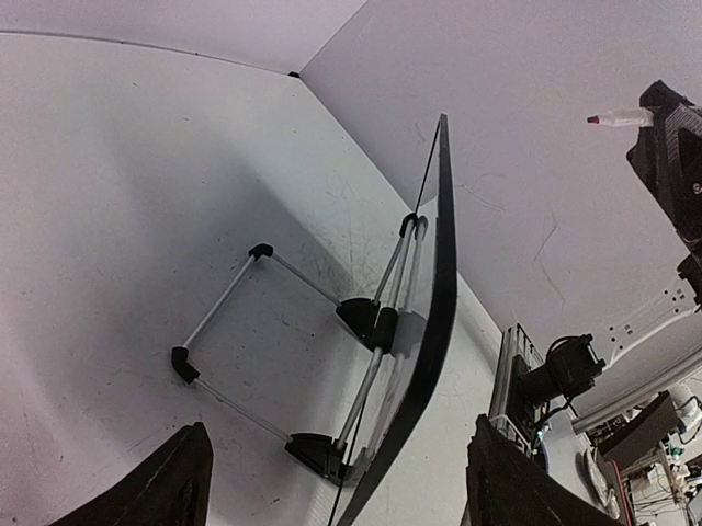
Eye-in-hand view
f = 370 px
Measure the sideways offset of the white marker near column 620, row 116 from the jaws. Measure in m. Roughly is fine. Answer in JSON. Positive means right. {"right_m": 0.13}
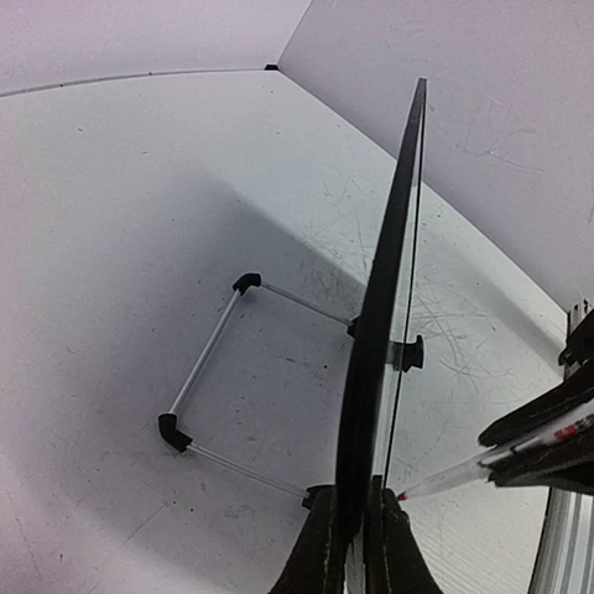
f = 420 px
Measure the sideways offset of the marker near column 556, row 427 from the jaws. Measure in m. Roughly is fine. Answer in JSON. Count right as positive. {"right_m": 0.07}
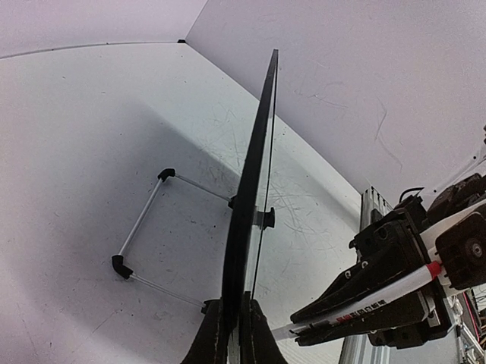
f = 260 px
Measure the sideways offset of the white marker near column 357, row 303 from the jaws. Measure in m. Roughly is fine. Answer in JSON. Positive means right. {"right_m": 0.07}
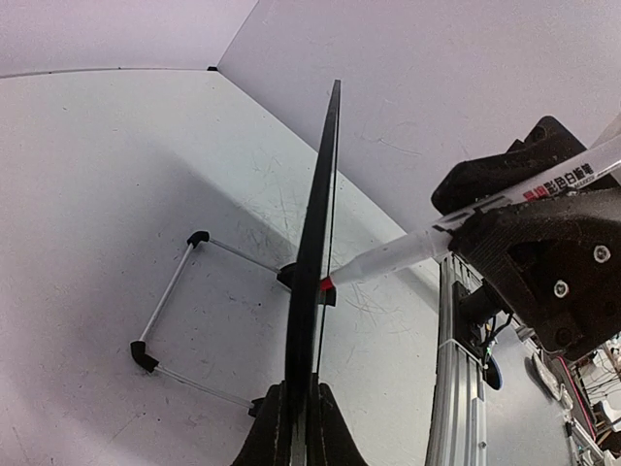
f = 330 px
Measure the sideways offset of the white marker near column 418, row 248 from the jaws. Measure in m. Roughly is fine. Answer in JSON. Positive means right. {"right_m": 0.03}
